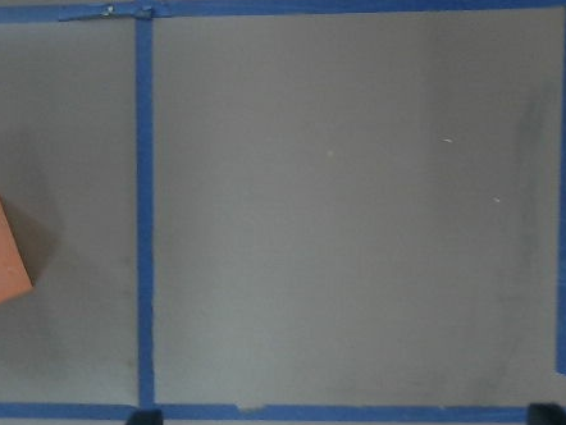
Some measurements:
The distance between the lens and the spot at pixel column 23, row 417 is 0.368 m.
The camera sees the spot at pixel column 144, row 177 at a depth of 0.351 m.
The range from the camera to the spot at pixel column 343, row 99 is 0.338 m.
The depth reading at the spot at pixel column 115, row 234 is 0.355 m.
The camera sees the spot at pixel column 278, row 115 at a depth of 0.342 m.
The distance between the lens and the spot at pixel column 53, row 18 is 0.348 m.
